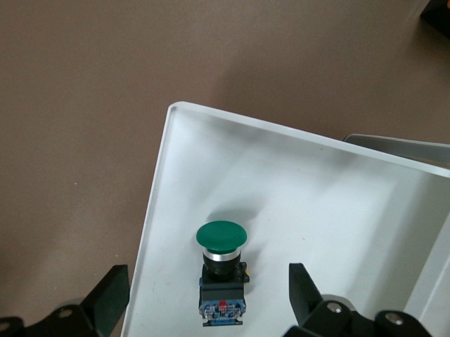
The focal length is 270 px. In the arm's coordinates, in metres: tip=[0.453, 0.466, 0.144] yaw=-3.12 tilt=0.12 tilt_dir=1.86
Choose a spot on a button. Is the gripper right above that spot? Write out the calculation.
Button: pixel (223, 269)
Where the gripper would land: (209, 237)
Gap right in the picture ≈ 0.009 m
Gap up in the picture ≈ -0.025 m
Picture right, in the arm's axes = (cos(yaw), sin(yaw)) = (cos(-3.12), sin(-3.12)) = (-1.000, -0.022)
Picture up, in the arm's axes = (-sin(yaw), cos(yaw)) = (0.022, -1.000)
Move = gap right × picture right + gap up × picture up = 0.009 × (-1.000, -0.022) + (-0.025) × (0.022, -1.000) = (-0.010, 0.025) m
Goal = tip + move = (0.453, 0.466) + (-0.010, 0.025) = (0.443, 0.491) m
Distance to move = √((-0.010)² + 0.025²) = 0.027 m
Lined up (within 0.02 m)? 0.027 ≥ 0.02, so no
